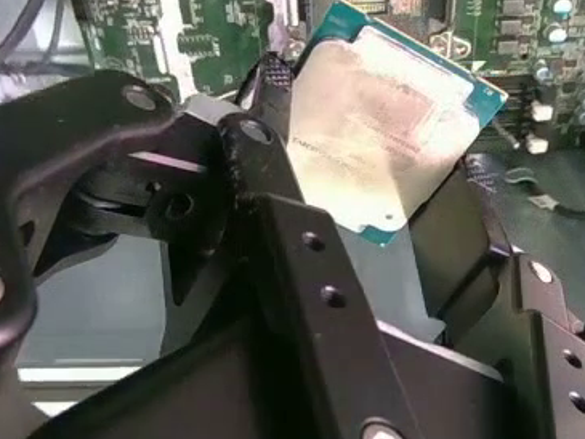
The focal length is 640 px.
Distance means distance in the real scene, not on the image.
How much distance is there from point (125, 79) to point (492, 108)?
3.14 inches

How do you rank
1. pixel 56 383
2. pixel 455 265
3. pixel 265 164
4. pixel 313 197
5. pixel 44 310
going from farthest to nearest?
pixel 44 310, pixel 56 383, pixel 313 197, pixel 455 265, pixel 265 164

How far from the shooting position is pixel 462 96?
0.137 metres

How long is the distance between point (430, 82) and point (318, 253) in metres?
0.066

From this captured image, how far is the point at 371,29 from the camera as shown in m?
0.131

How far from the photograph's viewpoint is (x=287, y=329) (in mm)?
73

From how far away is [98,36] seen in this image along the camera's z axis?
0.319m

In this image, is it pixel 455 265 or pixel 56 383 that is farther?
pixel 56 383

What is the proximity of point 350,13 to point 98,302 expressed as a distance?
19.8cm

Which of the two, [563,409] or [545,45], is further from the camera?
[545,45]

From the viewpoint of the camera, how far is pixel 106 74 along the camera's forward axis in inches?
4.09

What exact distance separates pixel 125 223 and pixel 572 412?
0.071 m

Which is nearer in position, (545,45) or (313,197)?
(313,197)

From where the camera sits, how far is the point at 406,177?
0.149 metres

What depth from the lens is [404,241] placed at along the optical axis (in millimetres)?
301

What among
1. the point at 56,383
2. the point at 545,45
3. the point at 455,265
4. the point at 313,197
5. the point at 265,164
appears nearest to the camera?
the point at 265,164

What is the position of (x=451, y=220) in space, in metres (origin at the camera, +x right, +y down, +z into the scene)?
(0.035, 0.000, 0.140)

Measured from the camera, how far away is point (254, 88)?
13.6 cm

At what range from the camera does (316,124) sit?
0.466 ft

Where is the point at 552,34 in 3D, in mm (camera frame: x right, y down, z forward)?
(125, -89, 295)

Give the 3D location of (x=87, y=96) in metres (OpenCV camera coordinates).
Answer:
(-0.031, -0.019, 0.096)

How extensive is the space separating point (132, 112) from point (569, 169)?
0.953 ft

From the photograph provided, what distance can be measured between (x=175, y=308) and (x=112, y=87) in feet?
0.122
